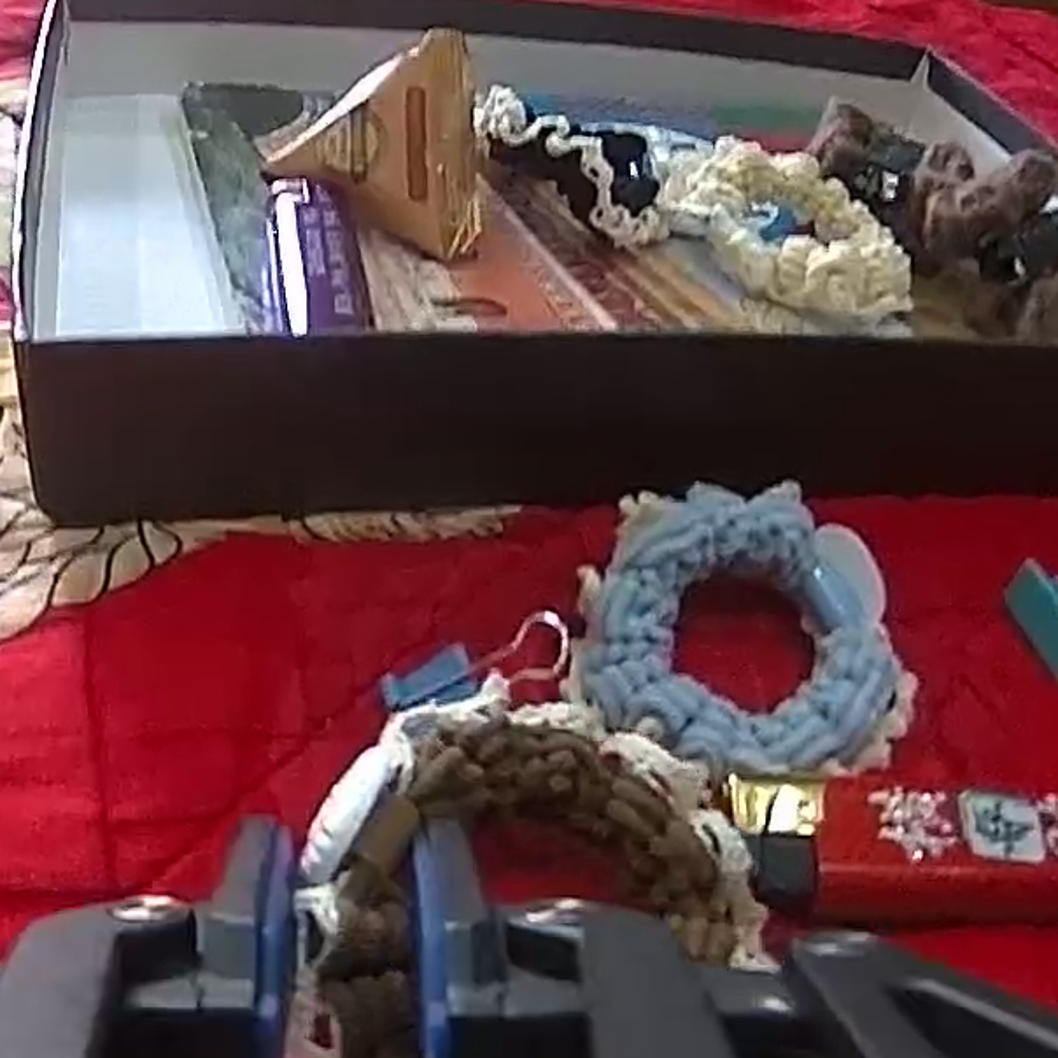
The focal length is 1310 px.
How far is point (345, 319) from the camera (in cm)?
27.0
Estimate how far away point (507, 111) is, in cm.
32.6
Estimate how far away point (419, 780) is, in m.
0.168
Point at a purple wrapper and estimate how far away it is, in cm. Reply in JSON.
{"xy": [319, 289], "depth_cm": 28.0}
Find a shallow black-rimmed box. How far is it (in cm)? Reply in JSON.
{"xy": [163, 416], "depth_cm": 23.1}
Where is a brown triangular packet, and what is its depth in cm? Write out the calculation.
Location: (396, 148)
Edge pixels: (354, 88), (467, 257)
Size in the image = sqrt((467 - 354)**2 + (257 - 88)**2) = 203 px
Real size ~ 5.3 cm
Distance = focal length * real size / size in the image = 1310 * 5.3 / 203 = 34.2 cm
